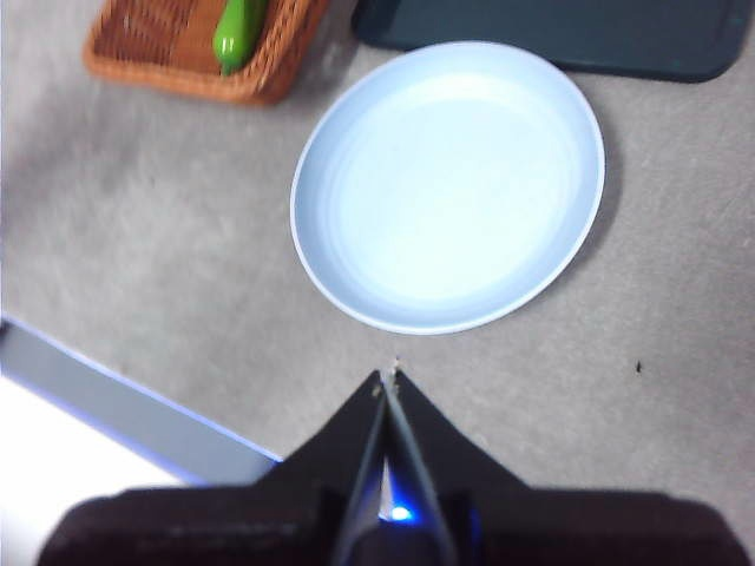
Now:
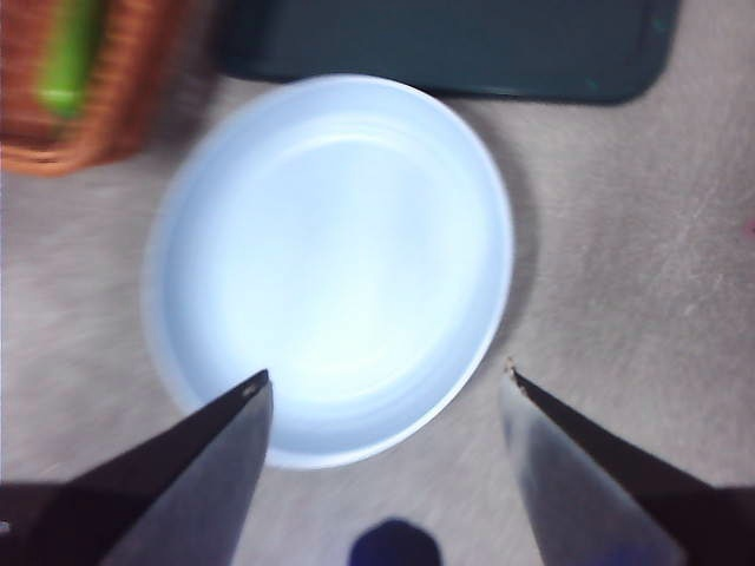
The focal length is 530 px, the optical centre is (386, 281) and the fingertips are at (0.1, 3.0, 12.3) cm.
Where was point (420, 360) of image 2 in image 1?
[512, 269]
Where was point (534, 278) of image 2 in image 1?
[617, 212]
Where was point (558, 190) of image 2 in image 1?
[642, 145]
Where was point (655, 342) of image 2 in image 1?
[715, 266]
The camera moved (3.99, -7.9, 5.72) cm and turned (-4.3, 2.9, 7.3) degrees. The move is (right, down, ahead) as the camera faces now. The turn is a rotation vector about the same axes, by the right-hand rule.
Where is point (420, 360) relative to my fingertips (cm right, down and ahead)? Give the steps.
Match in image 1: (512, 269)
Lens distortion: small
Corrected for the turn = (512, 269) rotated by (4.3, -2.9, -7.3) degrees = (480, 215)
Parallax in y = 215 - 360 = -145 px
Pixels from centre = 215 - 281 = -66 px
Depth = (focal length · move down - pixels from centre · move ahead) / parallax = (530 · (-7.9) - (-66) · 5.72) / (-145) = (-4187 - (-377.52)) / (-145) = -3809.48 / (-145) = 26.3 cm
Right of the camera = (x - centre x) · depth / focal length = (420 - 386) · 26.3 / 530 = 1.7 cm
Down from the camera = (y - centre y) · depth / focal length = (360 - 281) · 26.3 / 530 = 3.9 cm
From the fingertips = (right, down, depth) - fingertips = (1.7, 3.9, 26.3) - (0.1, 3.0, 12.3) = (1.6, 0.9, 14.0) cm
Between the fingers? no
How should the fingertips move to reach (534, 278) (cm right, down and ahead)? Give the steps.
Match in image 1: (617, 212)
Lens distortion: small
Corrected for the turn = (617, 212) rotated by (4.3, -2.9, -7.3) degrees = (576, 146)
Parallax in y = 146 - 278 = -132 px
Pixels from centre = 146 - 281 = -135 px
Depth = (focal length · move down - pixels from centre · move ahead) / parallax = (530 · (-7.9) - (-135) · 5.72) / (-132) = (-4187 - (-772.2)) / (-132) = -3414.8 / (-132) = 25.9 cm
Right of the camera = (x - centre x) · depth / focal length = (534 - 386) · 25.9 / 530 = 7.2 cm
Down from the camera = (y - centre y) · depth / focal length = (278 - 281) · 25.9 / 530 = -0.1 cm
From the fingertips = (right, down, depth) - fingertips = (7.2, -0.1, 25.9) - (0.1, 3.0, 12.3) = (7.1, -3.1, 13.6) cm
Between the fingers? no
